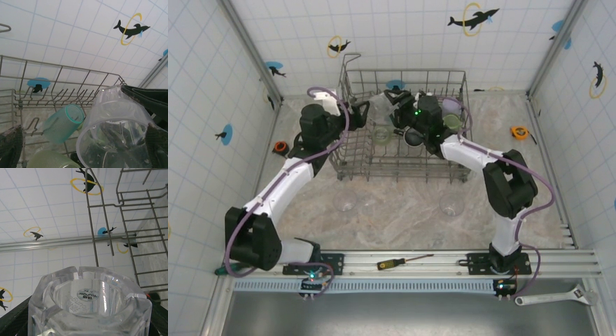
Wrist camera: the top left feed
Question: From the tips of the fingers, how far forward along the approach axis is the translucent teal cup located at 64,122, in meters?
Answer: 0.172

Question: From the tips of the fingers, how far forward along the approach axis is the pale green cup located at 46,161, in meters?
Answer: 0.085

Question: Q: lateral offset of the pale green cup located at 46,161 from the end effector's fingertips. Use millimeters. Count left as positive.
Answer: +68

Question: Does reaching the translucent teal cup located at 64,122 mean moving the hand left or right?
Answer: left

